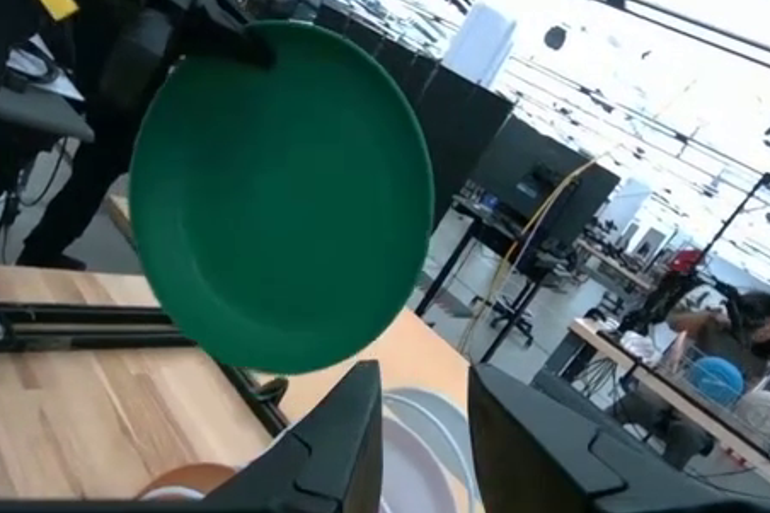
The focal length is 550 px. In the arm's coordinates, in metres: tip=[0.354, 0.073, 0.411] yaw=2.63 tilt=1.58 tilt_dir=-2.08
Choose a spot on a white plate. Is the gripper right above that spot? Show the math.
White plate: pixel (416, 493)
Where the gripper would land: below the image
Gap right in the image ≈ 0.156 m
Gap up in the image ≈ 0.325 m
Image right, in the arm's axes = (cos(yaw), sin(yaw)) = (cos(2.63), sin(2.63)) = (-0.872, 0.490)
Image up, in the arm's axes = (-sin(yaw), cos(yaw)) = (-0.490, -0.872)
Move = gap right × image right + gap up × image up = 0.156 × (-0.872, 0.490) + 0.325 × (-0.490, -0.872) = (-0.295, -0.207) m
Target = tip + move = (0.354, 0.073) + (-0.295, -0.207) = (0.059, -0.134) m
Length of the move = √((-0.295)² + (-0.207)²) = 0.360 m
Lined up (within 0.02 m)? 0.360 ≥ 0.02, so no
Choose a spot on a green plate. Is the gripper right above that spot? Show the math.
Green plate: pixel (285, 183)
Where the gripper would land: below the image
Gap right in the image ≈ -0.070 m
Gap up in the image ≈ 0.331 m
Image right, in the arm's axes = (cos(yaw), sin(yaw)) = (cos(2.63), sin(2.63)) = (-0.872, 0.490)
Image up, in the arm's axes = (-sin(yaw), cos(yaw)) = (-0.490, -0.872)
Move = gap right × image right + gap up × image up = -0.070 × (-0.872, 0.490) + 0.331 × (-0.490, -0.872) = (-0.101, -0.323) m
Target = tip + move = (0.354, 0.073) + (-0.101, -0.323) = (0.253, -0.250) m
Length of the move = √((-0.101)² + (-0.323)²) = 0.338 m
Lined up (within 0.02 m)? 0.338 ≥ 0.02, so no
